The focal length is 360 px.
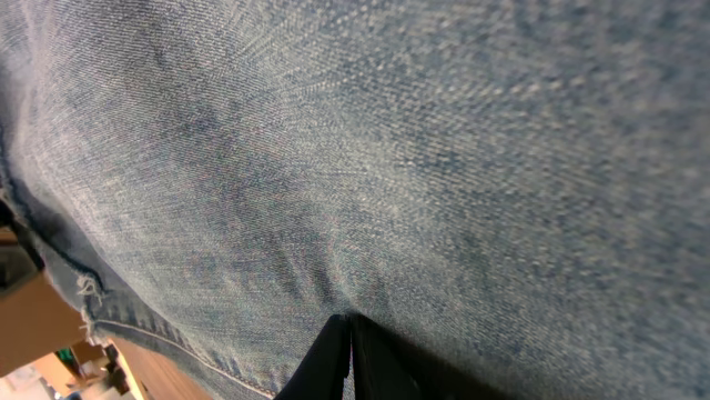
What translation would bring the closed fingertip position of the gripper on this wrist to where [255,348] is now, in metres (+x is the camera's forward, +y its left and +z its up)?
(0.025, 0.032, -0.015)

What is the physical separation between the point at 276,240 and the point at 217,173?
2.4 centimetres

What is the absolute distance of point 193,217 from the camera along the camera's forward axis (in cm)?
10.8

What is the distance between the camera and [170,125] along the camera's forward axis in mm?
99

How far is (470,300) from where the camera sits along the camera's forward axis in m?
0.064

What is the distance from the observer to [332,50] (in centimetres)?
6.2

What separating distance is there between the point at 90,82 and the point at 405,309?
0.117 meters

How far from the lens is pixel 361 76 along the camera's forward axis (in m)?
0.061

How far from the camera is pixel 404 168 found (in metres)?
0.063

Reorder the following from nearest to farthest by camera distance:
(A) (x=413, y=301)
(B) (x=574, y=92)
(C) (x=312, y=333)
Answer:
(B) (x=574, y=92) → (A) (x=413, y=301) → (C) (x=312, y=333)

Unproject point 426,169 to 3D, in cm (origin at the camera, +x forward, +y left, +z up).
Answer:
(6.1, -1.3, 0.5)

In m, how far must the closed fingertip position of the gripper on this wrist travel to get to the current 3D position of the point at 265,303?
0.027

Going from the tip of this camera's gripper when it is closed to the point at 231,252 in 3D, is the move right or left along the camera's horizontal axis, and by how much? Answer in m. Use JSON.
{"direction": "left", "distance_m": 0.035}

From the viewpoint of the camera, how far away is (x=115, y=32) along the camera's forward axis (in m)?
0.095

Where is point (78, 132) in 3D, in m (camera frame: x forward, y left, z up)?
(0.130, 0.099, 0.024)

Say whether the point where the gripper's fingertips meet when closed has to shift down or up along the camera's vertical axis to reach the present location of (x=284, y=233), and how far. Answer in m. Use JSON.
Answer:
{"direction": "up", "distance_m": 0.026}

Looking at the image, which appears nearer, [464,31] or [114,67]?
[464,31]

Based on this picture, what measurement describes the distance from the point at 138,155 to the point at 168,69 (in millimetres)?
36

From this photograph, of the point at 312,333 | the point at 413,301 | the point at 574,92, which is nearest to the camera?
the point at 574,92

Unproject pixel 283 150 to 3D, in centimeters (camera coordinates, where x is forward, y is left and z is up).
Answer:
(7.8, 1.5, 1.0)

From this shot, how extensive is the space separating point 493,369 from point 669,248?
0.036m

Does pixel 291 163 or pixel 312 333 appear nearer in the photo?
pixel 291 163

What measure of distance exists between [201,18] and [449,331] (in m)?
0.082

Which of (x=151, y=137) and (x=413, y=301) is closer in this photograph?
(x=413, y=301)

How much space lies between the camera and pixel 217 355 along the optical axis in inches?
5.59

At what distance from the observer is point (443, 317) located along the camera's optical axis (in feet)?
0.226

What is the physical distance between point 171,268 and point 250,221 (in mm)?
57
